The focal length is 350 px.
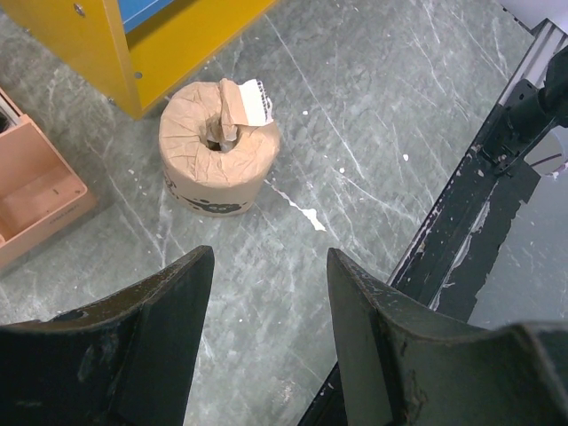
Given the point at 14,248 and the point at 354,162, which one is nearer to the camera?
the point at 14,248

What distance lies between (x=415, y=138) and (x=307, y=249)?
0.813ft

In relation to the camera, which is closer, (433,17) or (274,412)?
(274,412)

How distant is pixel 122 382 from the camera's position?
0.238 feet

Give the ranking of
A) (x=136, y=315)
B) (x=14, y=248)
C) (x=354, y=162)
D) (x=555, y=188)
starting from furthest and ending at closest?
(x=555, y=188) > (x=354, y=162) > (x=14, y=248) > (x=136, y=315)

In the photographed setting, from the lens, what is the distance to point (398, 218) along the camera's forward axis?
0.472 m

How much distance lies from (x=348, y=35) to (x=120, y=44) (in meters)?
0.364

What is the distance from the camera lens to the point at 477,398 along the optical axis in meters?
0.044

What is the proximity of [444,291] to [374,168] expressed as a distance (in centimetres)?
18.9

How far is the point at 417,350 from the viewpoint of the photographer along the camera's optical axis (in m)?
0.061

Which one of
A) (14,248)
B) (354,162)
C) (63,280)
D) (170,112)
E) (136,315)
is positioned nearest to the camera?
(136,315)

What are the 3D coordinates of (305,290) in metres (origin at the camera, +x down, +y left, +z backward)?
(0.089, -0.027, -0.413)

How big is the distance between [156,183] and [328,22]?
0.367 meters

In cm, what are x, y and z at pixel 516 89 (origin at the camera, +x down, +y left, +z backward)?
(-21.8, -40.3, -59.5)

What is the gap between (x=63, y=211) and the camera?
0.338 metres

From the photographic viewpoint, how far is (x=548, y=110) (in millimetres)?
483

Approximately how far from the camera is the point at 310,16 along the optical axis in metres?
0.531

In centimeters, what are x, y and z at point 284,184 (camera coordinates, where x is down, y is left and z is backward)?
(-4.0, -0.2, -44.4)

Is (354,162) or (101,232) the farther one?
(354,162)

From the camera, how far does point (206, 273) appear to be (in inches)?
5.73

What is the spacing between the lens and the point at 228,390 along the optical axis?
14.32 inches

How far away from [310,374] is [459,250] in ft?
0.875

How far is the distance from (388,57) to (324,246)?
33.2cm
